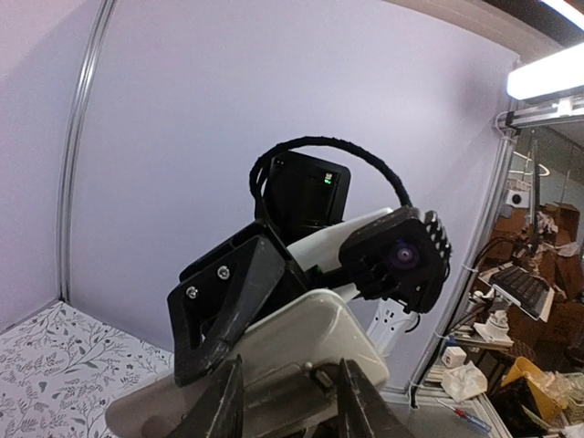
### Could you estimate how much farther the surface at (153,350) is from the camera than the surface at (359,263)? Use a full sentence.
The distance from the camera to the surface at (153,350) exceeds that to the surface at (359,263) by 50.8 centimetres.

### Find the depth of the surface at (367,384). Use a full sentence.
The estimated depth of the surface at (367,384) from the camera is 7.5 centimetres.

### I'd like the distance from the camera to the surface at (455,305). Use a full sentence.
The distance between the lens and the surface at (455,305) is 64.7 centimetres.

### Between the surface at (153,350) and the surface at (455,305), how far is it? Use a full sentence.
Between the surface at (455,305) and the surface at (153,350), the distance is 73.6 centimetres.

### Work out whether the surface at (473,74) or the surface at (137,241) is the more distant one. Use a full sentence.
Given the surface at (473,74) and the surface at (137,241), the farther one from the lens is the surface at (137,241).

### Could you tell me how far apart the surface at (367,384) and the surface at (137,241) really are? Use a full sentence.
The distance separating the surface at (367,384) and the surface at (137,241) is roughly 74.2 centimetres.

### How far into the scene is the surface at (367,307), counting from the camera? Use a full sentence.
Relative to the camera, the surface at (367,307) sits at a depth of 62.1 centimetres.

